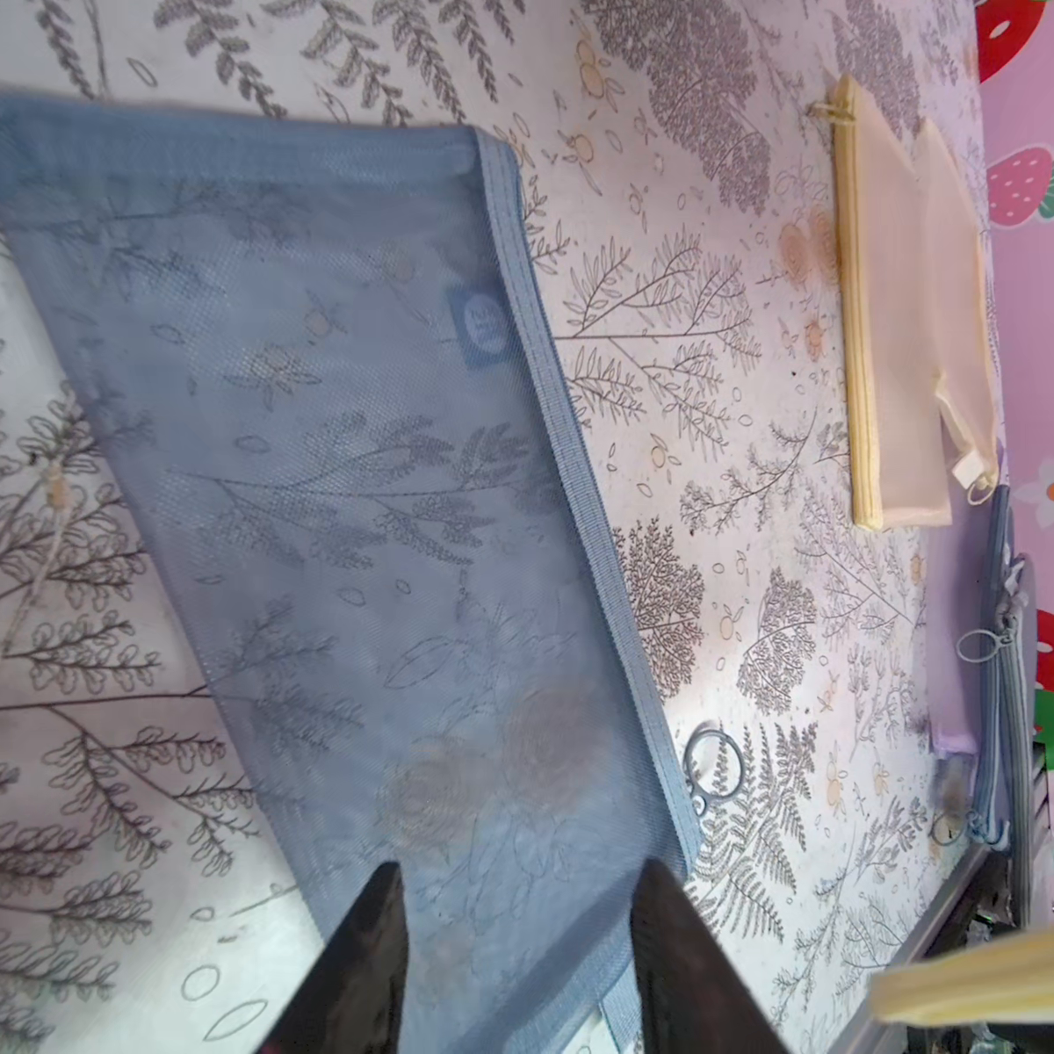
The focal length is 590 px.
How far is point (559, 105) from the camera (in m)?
0.187
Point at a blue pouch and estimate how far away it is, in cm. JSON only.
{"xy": [283, 287], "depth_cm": 12.9}
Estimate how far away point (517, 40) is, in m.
0.177
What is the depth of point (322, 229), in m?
0.135
